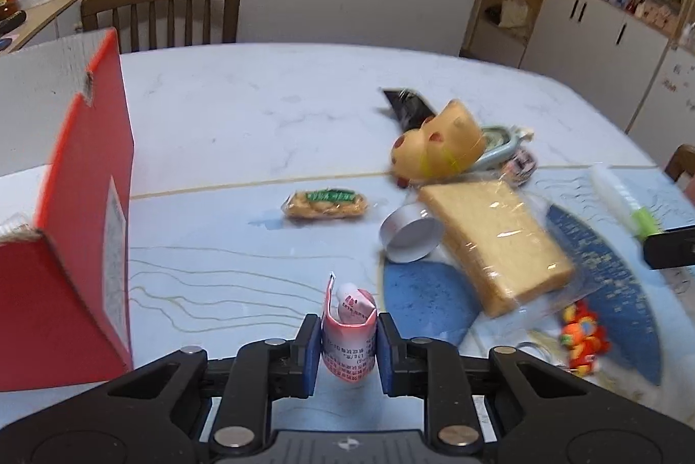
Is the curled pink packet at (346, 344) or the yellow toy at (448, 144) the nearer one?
curled pink packet
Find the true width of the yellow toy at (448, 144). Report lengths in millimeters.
43
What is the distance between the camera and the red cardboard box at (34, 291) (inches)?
4
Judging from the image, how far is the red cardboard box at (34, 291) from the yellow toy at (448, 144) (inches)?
10
